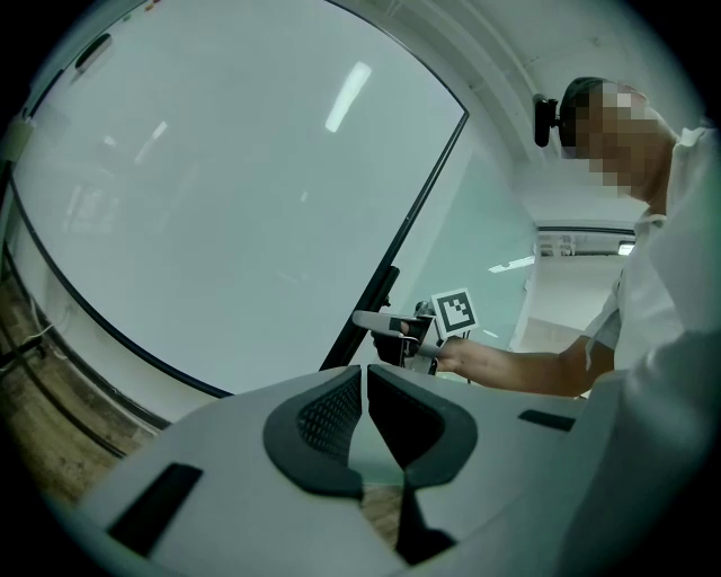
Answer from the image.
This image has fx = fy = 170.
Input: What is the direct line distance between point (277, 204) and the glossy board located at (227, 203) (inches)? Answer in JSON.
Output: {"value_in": 2.8}
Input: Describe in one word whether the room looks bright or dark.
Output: Bright
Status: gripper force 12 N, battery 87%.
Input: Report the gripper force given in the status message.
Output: The gripper force is 12 N.
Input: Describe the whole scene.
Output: A wide fisheye view shows a large, glossy white board with a dark frame in a pale room. On the right, a person in a white shirt with a dark device on their head holds a handheld device bearing a black-and-white square marker. The camera's own gripper, with dark textured fingers, fills the bottom of the view.
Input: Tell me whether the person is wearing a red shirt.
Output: No, the person's shirt is white.
